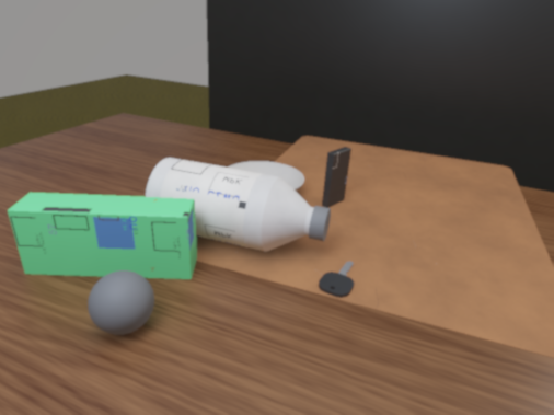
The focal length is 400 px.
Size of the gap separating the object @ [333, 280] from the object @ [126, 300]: 13.1 centimeters
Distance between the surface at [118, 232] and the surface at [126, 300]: 7.3 centimeters
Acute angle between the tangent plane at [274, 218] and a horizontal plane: 72 deg
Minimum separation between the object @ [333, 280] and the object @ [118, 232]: 10.6 centimeters
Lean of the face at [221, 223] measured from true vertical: 1 deg
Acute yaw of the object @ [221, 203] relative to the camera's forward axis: 73 deg
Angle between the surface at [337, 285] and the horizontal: 1 deg
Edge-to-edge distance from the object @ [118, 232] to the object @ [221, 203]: 1.0 centimeters
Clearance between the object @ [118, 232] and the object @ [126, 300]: 3.3 centimeters
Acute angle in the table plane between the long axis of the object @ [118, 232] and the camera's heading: 88 deg
